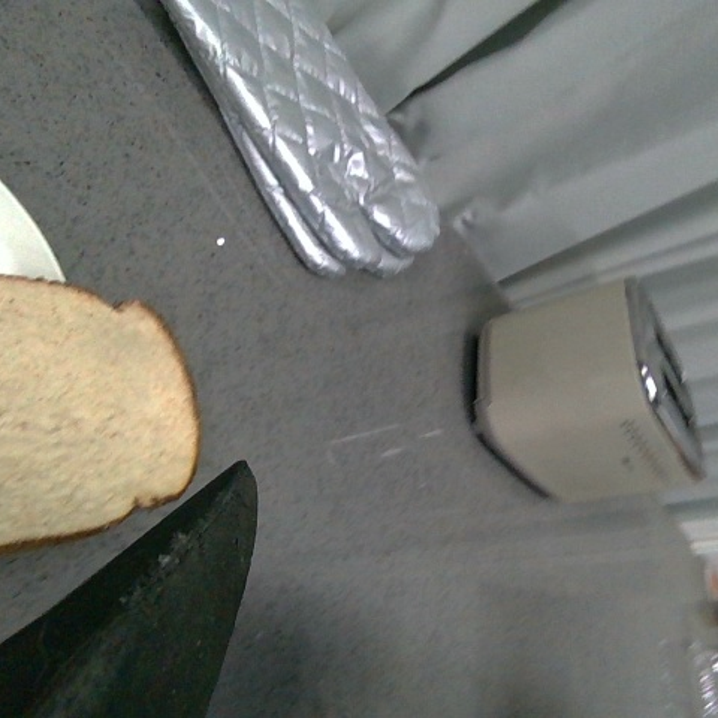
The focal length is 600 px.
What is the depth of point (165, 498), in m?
0.252
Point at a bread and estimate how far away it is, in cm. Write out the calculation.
Pixel: (54, 406)
Endpoints: (82, 289), (82, 534)
Size in pixels = 534 - 289 = 245 px
Actual size ~ 10.0 cm
Depth = focal length * actual size / size in pixels = 600 * 10.0 / 245 = 24.5 cm
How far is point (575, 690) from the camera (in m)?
0.648
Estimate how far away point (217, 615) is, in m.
0.086
